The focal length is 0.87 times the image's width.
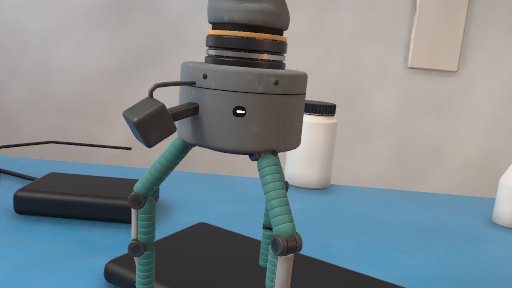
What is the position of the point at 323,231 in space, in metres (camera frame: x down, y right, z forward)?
(0.170, 0.131, 0.866)

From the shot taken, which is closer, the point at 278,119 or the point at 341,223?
the point at 278,119

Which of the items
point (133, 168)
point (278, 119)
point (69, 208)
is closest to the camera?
point (278, 119)

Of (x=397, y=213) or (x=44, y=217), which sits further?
(x=397, y=213)

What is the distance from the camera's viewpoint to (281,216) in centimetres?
30.4

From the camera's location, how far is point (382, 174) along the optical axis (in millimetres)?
1837

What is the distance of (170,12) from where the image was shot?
5.662 feet

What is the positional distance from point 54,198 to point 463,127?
156.8 centimetres

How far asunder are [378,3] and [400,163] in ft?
2.109

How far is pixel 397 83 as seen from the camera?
1.766 m

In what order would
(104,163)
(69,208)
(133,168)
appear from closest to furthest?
(69,208) < (133,168) < (104,163)

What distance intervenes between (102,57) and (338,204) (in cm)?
118.0

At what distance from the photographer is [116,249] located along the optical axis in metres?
0.713

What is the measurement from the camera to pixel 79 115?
180.6 centimetres

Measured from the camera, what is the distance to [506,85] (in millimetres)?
1762

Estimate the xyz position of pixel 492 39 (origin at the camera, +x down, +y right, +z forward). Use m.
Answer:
(-0.406, 0.920, 1.730)

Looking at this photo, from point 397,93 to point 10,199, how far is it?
4.629ft

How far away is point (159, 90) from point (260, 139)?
1534 millimetres

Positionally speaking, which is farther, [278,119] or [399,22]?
[399,22]

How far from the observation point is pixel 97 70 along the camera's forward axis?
69.73 inches

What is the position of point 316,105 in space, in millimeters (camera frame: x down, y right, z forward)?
(-96, 150, 1105)

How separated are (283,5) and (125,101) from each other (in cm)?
156.9

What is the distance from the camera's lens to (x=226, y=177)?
3.904 feet
